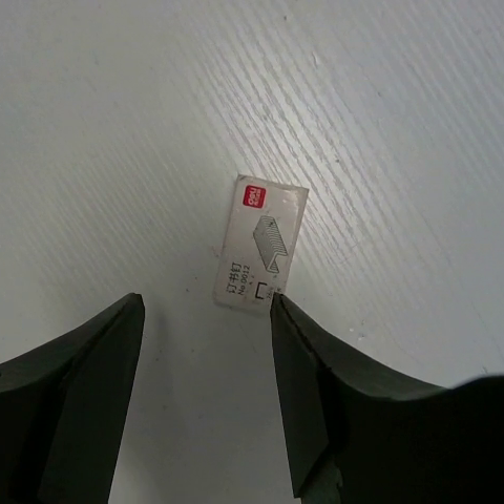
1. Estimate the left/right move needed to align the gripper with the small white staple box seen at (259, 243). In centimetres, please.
That's 2.1 centimetres to the right.
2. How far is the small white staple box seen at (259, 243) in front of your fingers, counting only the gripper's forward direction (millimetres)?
It's 31 millimetres.
